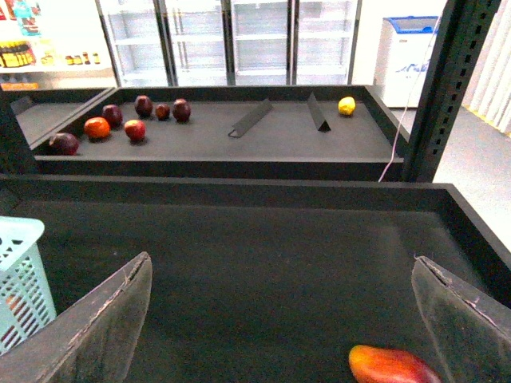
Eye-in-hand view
(1) Jaw opening for the apple near (133, 128)?
Solution: It measures about 7.1 cm.
(2) Determine whether the dark tray near (279, 274) or the basket is closer to the camera.
Solution: Closer: the basket
(3) how far away is the apple near (133, 128) from the camera in this shot
Solution: It's roughly 112.6 cm from the lens.
(4) dist the basket near (27, 309) to the orange-red fruit near (373, 365)?
Solution: Approximately 49.3 cm.
